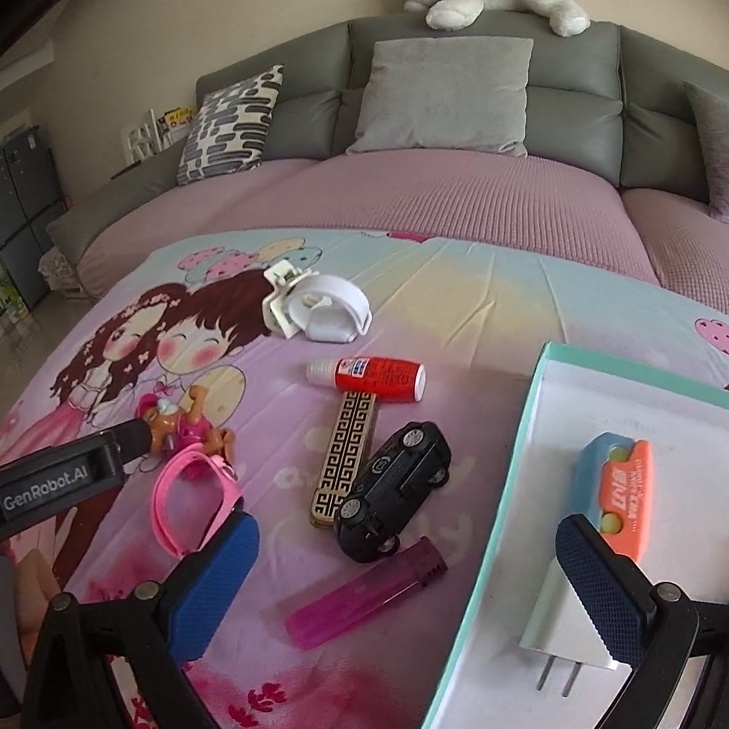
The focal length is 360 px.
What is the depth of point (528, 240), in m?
0.36
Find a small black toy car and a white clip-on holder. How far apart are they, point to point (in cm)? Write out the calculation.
Small black toy car: pixel (402, 473), depth ≈ 16.3 cm
White clip-on holder: pixel (302, 308), depth ≈ 24.8 cm
Difference in the image plane ≈ 12.8 cm
Depth difference = 24.8 − 16.3 = 8.5 cm
Distance = √(difference in the image plane² + depth difference²) = √(12.8² + 8.5²) = 15.4 cm
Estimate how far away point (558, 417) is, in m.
0.20
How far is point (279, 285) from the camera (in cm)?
24.3
